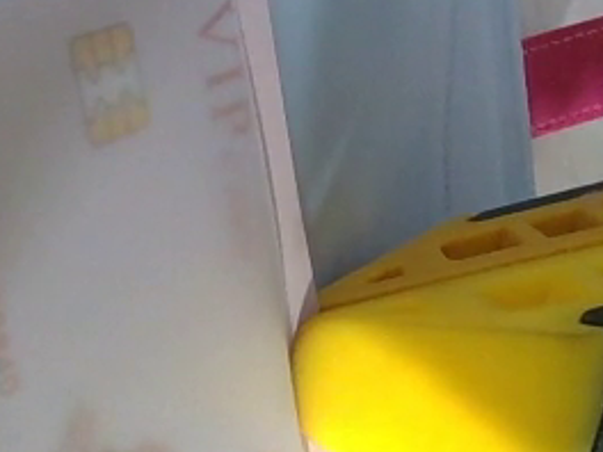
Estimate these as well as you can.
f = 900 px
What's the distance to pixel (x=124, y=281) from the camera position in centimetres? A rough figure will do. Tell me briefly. About 9 cm from the camera.
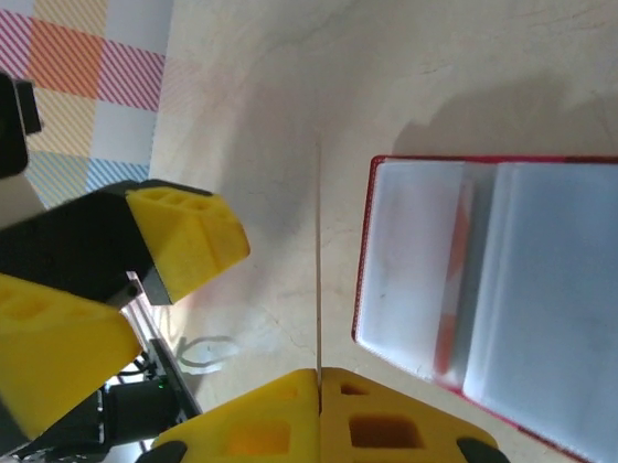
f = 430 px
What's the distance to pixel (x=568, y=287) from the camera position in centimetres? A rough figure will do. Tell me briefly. About 15 cm from the camera.
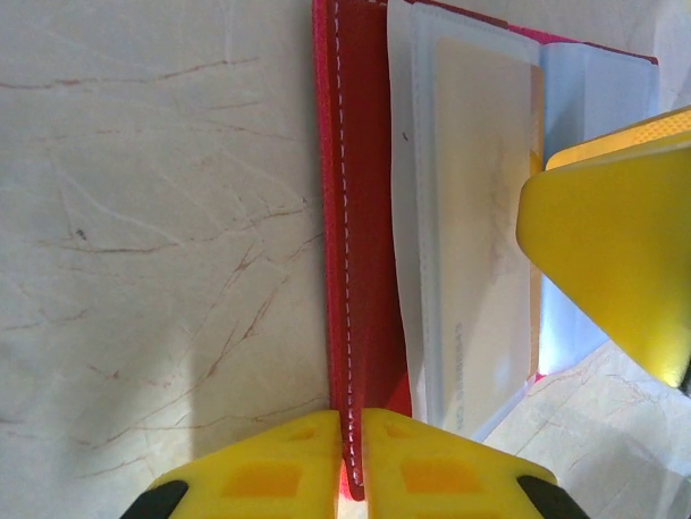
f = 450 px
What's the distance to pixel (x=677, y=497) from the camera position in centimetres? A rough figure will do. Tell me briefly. About 30 cm from the camera.
